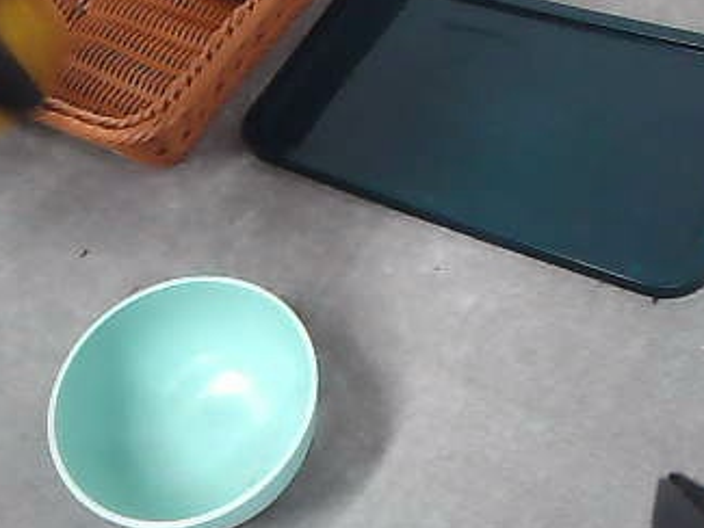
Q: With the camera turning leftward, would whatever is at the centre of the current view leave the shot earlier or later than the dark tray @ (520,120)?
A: Later.
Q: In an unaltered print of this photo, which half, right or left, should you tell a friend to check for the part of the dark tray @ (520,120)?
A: Right.
